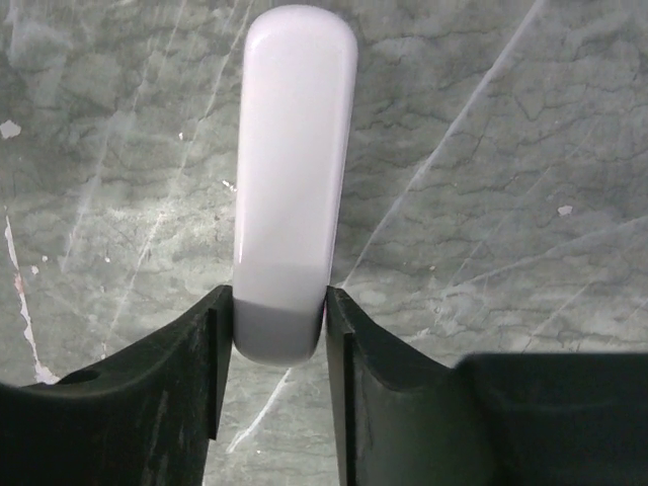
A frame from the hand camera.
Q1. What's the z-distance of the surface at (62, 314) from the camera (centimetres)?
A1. About 19.0 cm

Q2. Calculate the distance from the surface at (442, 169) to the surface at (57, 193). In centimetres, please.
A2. About 14.6 cm

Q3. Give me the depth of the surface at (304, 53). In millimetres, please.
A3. About 106 mm

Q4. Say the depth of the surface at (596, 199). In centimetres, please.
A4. About 15.2 cm

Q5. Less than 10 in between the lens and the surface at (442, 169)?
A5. Yes

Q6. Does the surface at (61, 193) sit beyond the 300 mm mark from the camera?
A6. No

